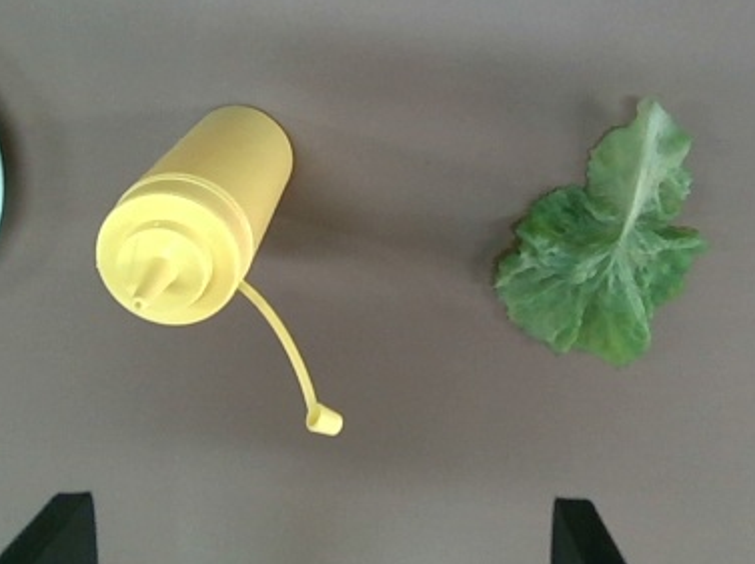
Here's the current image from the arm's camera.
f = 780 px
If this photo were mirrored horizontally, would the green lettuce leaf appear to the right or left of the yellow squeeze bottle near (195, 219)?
left

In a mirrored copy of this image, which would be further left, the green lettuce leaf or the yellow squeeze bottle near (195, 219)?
the green lettuce leaf

